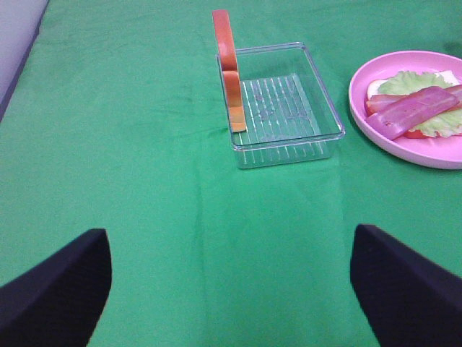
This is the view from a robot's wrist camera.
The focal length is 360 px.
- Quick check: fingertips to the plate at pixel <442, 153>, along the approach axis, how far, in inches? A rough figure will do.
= 12
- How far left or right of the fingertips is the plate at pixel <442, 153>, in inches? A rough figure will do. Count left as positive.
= -10
